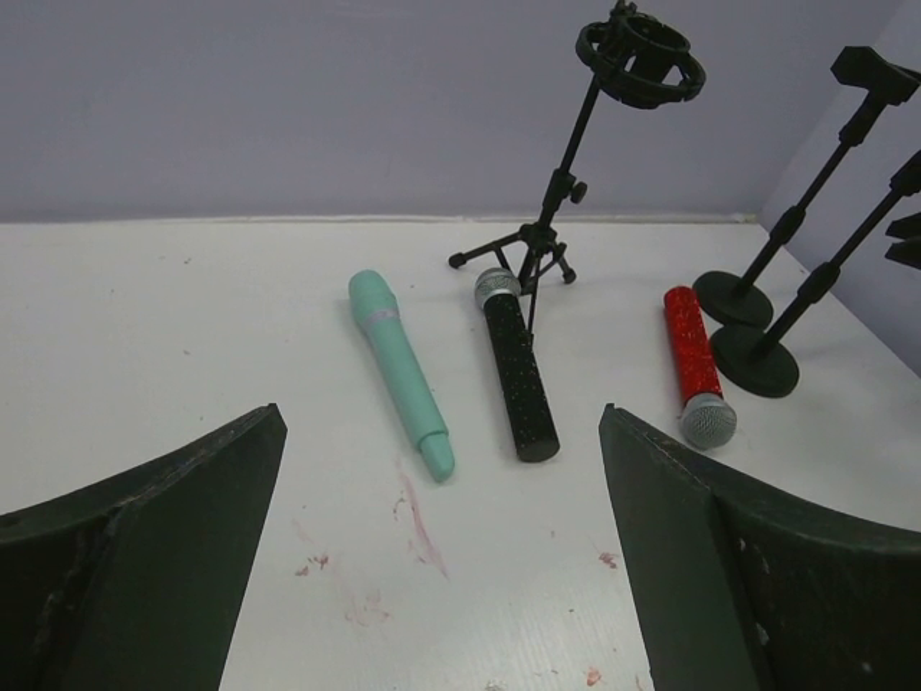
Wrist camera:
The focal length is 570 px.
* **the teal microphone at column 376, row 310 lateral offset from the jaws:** 8 centimetres left.
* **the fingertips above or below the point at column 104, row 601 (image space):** Above.
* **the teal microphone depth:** 55 centimetres.
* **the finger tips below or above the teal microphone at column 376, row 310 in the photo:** Below.
